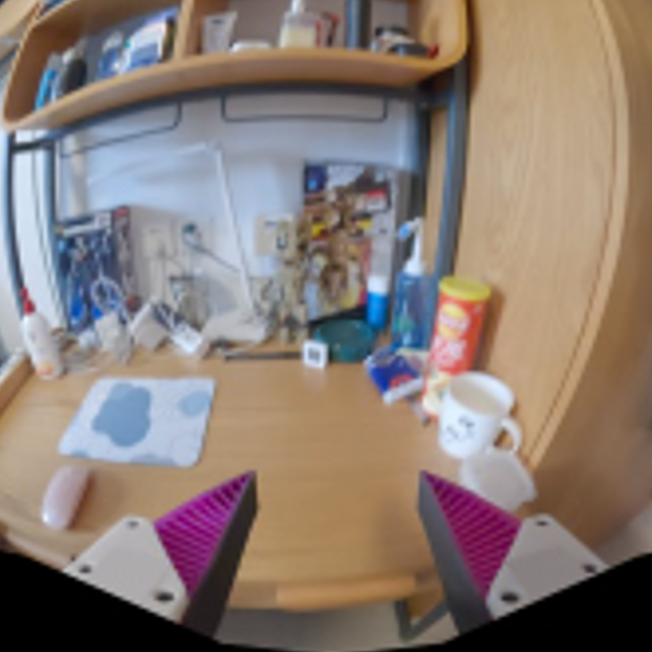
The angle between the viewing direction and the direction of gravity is 63°.
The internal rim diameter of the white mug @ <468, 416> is 10.1 cm.
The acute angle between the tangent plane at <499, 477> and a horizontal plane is 1°.
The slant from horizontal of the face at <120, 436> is 2°.
